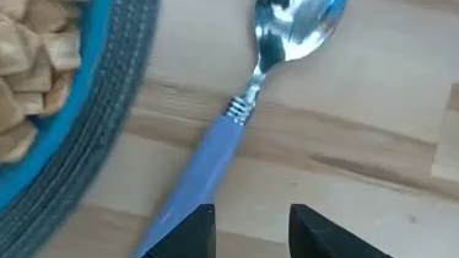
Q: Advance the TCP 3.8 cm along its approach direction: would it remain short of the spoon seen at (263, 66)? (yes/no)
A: Yes.
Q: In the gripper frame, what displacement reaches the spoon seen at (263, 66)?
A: 0.5 cm right, then 3.3 cm up, then 8.0 cm forward.
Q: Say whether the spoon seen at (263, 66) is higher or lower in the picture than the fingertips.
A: Higher.
